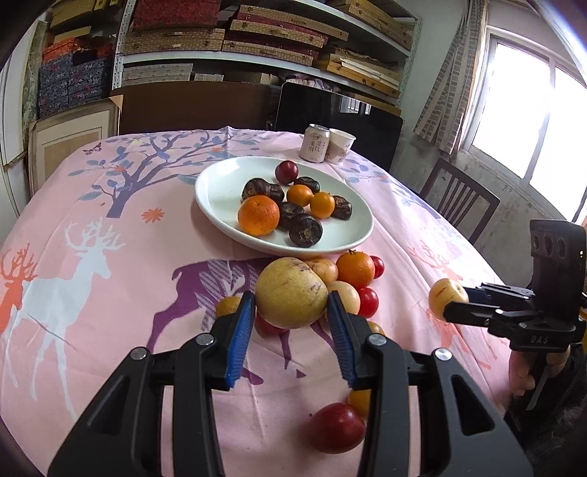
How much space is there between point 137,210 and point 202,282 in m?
0.159

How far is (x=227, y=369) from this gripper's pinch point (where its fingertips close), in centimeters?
6.9

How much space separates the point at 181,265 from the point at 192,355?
16.8cm

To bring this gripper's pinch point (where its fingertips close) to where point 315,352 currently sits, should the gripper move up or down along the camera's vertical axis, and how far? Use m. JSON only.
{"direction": "down", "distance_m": 0.060}

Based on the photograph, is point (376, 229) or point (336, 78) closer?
point (376, 229)

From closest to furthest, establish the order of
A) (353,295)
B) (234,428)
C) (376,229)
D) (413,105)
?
1. (234,428)
2. (353,295)
3. (376,229)
4. (413,105)

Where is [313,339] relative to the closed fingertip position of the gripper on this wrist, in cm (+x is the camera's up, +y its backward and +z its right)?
(-5.2, -5.7, 2.1)

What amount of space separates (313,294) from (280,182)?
0.981ft

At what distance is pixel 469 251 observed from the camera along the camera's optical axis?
36.9 cm

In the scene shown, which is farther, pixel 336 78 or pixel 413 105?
pixel 413 105

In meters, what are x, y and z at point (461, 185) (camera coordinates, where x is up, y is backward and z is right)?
(0.247, -0.764, 0.755)

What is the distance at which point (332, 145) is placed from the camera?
21.14 inches

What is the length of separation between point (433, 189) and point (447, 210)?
635 mm

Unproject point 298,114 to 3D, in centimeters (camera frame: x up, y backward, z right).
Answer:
(71.2, -112.3, 4.8)

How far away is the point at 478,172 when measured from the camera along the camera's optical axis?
1.043 m

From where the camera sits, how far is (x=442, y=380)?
0.050 m

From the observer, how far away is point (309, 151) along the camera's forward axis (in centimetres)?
52.6

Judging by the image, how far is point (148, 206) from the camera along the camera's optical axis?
268 millimetres

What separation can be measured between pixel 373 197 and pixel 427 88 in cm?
155.9

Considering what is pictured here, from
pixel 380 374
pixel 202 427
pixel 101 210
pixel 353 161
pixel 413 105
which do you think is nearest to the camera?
pixel 202 427

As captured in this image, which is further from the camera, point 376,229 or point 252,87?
point 252,87

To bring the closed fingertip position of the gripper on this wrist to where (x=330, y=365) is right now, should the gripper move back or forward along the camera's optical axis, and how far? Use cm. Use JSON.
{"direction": "forward", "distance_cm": 3.8}

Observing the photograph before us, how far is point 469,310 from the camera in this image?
12.8 centimetres

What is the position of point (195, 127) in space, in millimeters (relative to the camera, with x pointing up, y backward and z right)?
(609, -1017, -503)

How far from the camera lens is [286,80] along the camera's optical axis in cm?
109.8

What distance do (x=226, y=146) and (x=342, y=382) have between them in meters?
0.522

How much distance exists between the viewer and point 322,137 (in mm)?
501
